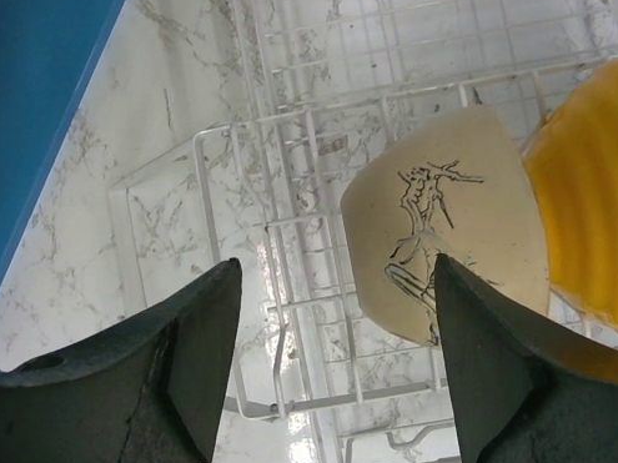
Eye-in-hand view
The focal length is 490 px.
Guess how far the cream bowl near [452, 221] is from the lens.
167 millimetres.
How far away does the point at [529, 402] sit from the point where this was shot?
73 millimetres.
What's the spatial distance between the cream bowl near [452, 221] and the point at [423, 261]?
18 millimetres.
How far from the camera would you say the point at [115, 1] is?
395 millimetres.
Range to the point at [125, 100]?
406 millimetres.
Can you measure the point at [529, 402] to the point at [265, 217]?
327 millimetres.
